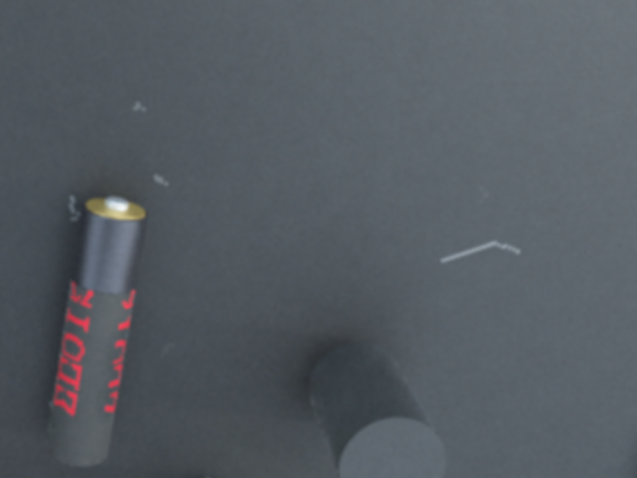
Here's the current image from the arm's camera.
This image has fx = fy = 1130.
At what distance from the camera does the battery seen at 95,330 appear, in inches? About 7.0 inches from the camera.
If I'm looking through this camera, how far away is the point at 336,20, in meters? About 0.179 meters.
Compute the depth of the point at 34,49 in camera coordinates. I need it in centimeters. I'd say 17.2 centimeters.
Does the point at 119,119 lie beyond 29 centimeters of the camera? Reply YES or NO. NO
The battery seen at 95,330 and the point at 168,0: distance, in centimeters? Estimated: 5.3 centimeters.
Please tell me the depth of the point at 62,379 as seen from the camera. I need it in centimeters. 18.2 centimeters, roughly.
